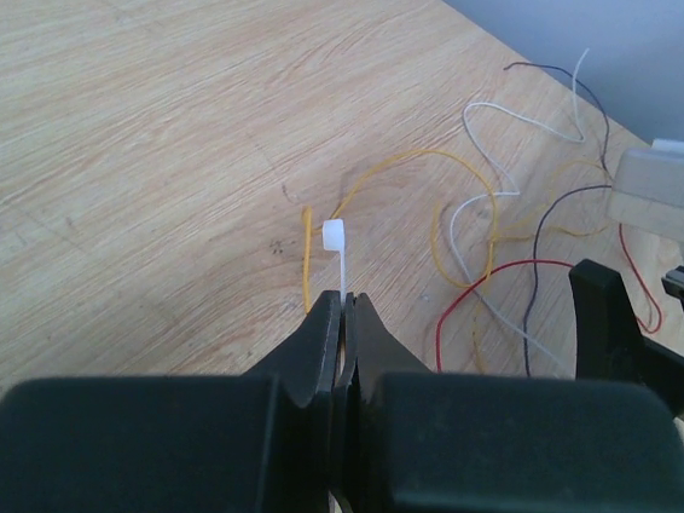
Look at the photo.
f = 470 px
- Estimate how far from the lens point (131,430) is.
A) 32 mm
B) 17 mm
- A) 32 mm
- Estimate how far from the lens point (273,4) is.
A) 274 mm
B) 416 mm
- B) 416 mm
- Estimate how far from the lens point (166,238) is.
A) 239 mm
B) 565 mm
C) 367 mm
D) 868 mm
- A) 239 mm
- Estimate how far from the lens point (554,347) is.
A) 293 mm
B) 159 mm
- A) 293 mm
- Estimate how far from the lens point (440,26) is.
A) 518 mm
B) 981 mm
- A) 518 mm
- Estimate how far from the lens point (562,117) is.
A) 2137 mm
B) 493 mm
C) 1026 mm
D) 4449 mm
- B) 493 mm
